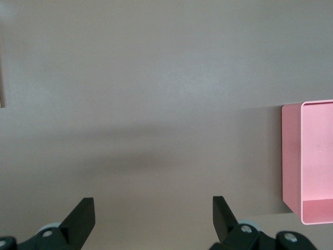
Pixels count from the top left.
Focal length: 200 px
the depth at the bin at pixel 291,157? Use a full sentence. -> In this image, the depth of the bin at pixel 291,157 is roughly 55.2 centimetres.
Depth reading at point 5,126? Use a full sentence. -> From the lens, point 5,126 is about 58.1 centimetres away.
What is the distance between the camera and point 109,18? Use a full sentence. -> Measured from the camera, point 109,18 is 55.0 centimetres away.
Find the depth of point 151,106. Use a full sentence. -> The range from the camera to point 151,106 is 58.0 centimetres.
